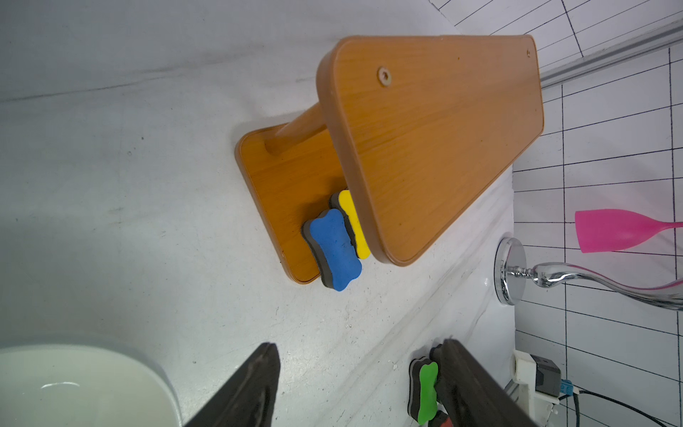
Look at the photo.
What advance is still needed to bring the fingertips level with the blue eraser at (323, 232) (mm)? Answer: 124 millimetres
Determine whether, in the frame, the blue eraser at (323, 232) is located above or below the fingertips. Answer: Above
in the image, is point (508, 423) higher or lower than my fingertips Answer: Lower
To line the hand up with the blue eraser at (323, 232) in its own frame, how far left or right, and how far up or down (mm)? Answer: 26 millimetres to the left and 23 millimetres down
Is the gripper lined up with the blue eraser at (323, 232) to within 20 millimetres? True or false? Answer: False
